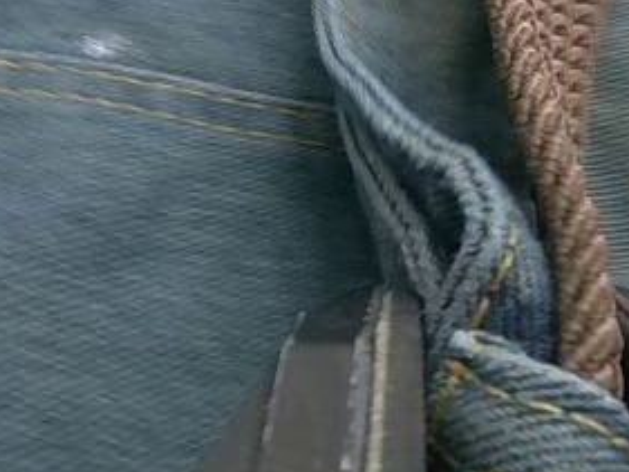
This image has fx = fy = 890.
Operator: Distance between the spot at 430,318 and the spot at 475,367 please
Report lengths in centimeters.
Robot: 0.9 cm
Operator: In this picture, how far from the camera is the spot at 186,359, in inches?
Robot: 3.8 in
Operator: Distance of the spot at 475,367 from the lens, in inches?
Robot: 2.8 in
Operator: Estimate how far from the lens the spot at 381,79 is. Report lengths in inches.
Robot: 4.1 in
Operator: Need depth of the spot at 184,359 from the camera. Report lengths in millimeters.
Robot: 96 mm
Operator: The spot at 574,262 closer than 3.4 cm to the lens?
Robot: nope
